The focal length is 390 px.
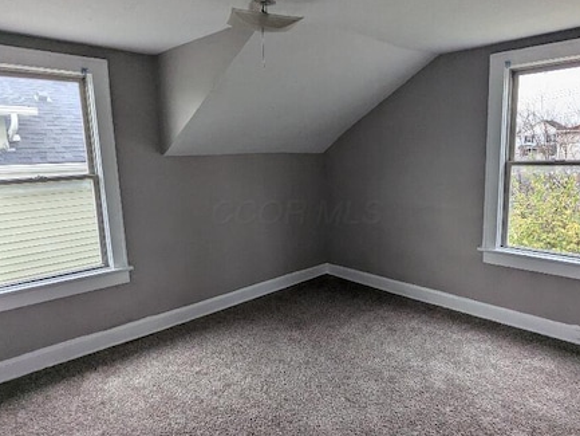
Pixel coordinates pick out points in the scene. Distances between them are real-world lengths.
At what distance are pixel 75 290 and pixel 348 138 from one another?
111 inches

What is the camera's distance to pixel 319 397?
7.55ft

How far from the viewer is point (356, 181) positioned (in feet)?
13.5

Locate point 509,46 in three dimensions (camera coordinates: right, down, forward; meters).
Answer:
(1.61, -1.26, 2.83)

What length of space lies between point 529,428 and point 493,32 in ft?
7.85

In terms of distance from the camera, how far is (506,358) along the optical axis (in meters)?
2.64

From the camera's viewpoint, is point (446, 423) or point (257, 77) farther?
point (257, 77)

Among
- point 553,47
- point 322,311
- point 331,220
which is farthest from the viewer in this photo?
point 331,220

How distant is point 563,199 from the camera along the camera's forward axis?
2811 mm

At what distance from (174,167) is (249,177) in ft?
2.56

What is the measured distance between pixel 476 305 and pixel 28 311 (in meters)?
3.37

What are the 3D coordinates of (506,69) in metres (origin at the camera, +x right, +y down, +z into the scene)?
(1.61, -1.10, 2.86)

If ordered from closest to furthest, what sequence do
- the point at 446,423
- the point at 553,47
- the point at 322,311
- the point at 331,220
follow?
the point at 446,423
the point at 553,47
the point at 322,311
the point at 331,220

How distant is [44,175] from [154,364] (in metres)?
1.48

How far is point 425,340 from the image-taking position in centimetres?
294

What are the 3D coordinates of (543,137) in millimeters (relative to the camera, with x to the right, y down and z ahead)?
(1854, -589, 2832)

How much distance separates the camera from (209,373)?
8.52ft

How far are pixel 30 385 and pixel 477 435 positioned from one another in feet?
8.62

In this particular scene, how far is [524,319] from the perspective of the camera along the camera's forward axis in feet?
9.98

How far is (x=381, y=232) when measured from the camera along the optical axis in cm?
398

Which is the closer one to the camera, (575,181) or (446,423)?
(446,423)

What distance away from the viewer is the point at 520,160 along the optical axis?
9.71 feet
